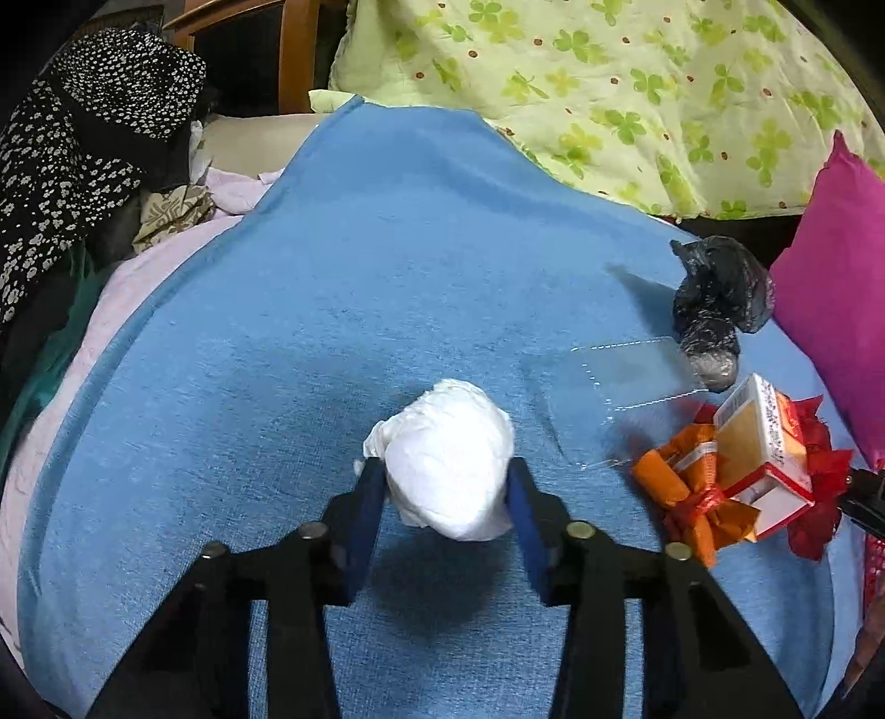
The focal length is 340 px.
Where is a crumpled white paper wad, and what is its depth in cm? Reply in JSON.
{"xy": [451, 470], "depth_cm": 10.3}
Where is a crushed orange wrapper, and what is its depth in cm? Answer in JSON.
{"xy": [681, 482], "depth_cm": 12.7}
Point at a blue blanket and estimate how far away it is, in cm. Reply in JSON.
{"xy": [332, 310], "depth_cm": 19.7}
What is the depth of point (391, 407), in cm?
15.8
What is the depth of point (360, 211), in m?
0.289
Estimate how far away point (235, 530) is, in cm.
11.0
